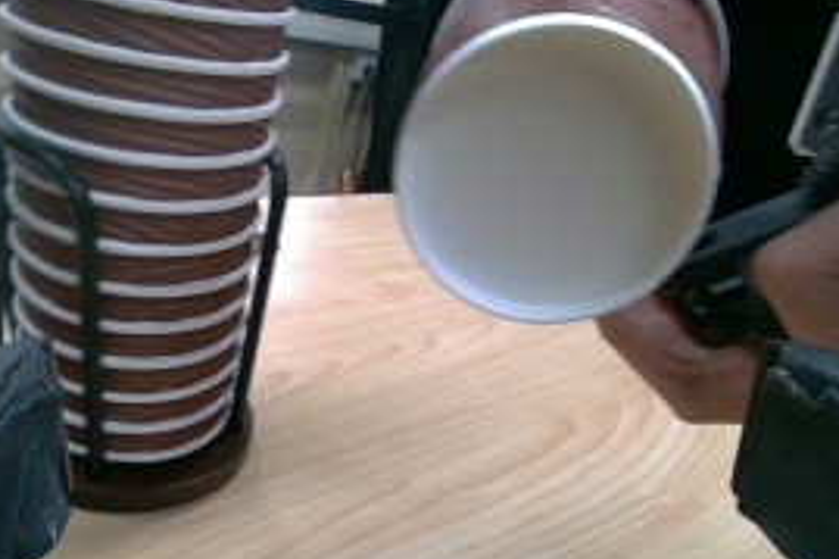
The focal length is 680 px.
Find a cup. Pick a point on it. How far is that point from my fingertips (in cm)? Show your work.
Where the fingertips would meet: at (388, 395), depth ≈ 11.4 cm
Cup: at (556, 154), depth ≈ 13.9 cm
Forward = object depth − fingertip depth = 13.9 − 11.4 = 2.5 cm
Right of the fingertips ≈ 3.7 cm
Down from the fingertips ≈ -4.8 cm
Total distance = √(forward² + right² + down²) = √(2.5² + 3.7² + (-4.8)²) = 6.6 cm
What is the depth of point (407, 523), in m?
0.282
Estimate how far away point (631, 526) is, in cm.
31.2
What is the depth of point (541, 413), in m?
0.385
